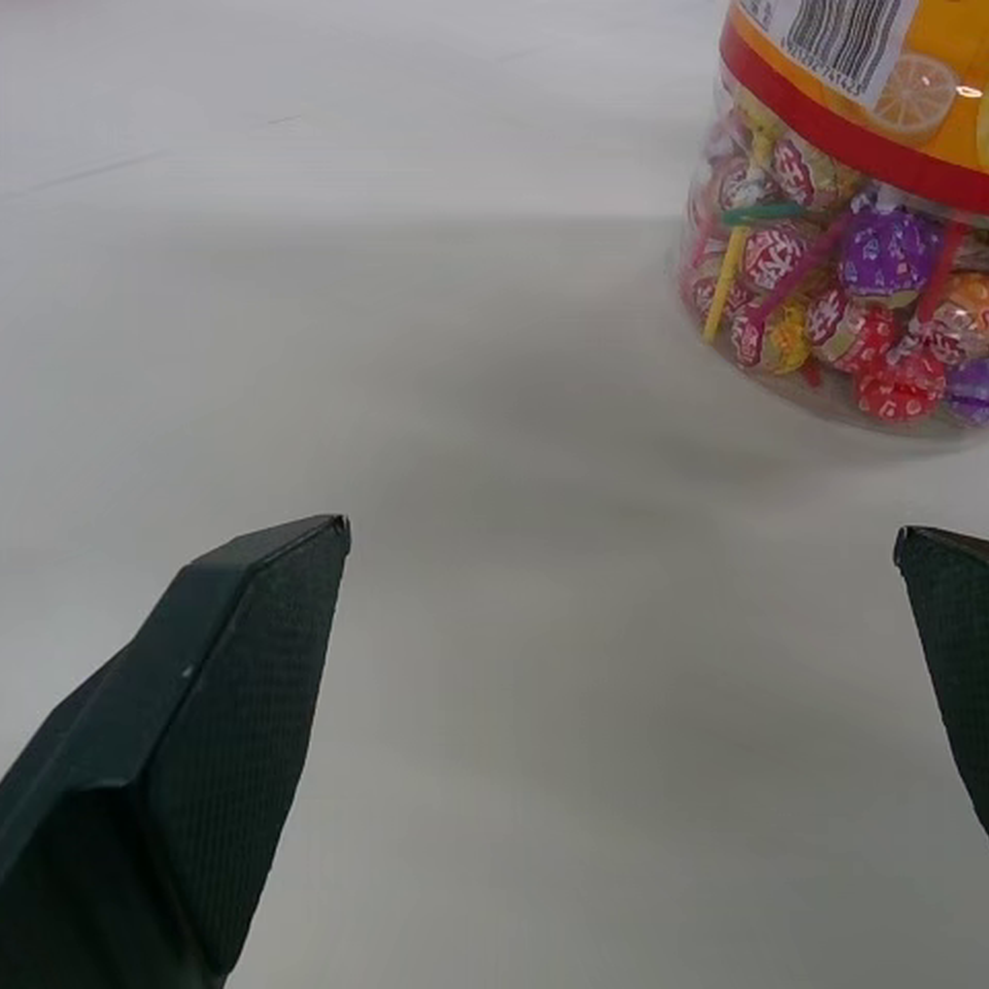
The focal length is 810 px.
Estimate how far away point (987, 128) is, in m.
0.17
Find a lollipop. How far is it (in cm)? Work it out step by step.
Position in the image: (891, 248)
Endpoints: (877, 304), (899, 210)
Size in the image = √((899 - 877)² + (304 - 210)²) = 97 px
True size ≈ 2.2 cm
Distance from the camera = focal length · true size / size in the image = 810 · 2.2 / 97 = 18.4 cm
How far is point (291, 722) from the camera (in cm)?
8.1
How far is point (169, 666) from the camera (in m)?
0.06
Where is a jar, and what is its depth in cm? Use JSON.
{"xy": [938, 184], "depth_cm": 17.7}
